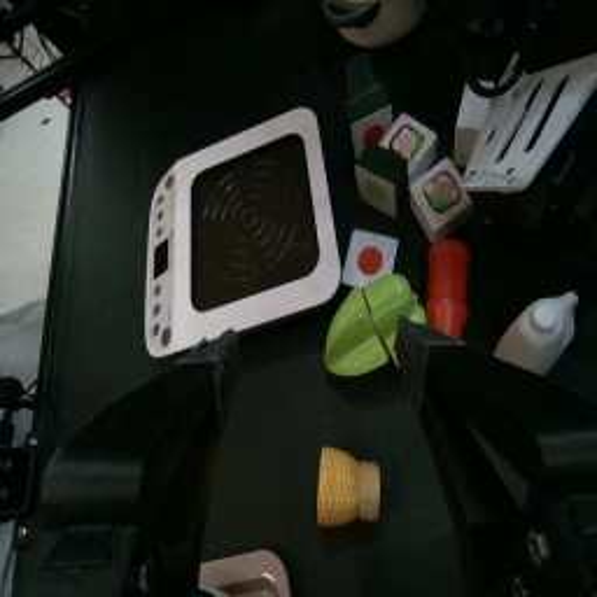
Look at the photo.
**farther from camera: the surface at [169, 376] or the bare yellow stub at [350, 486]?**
The bare yellow stub at [350, 486]

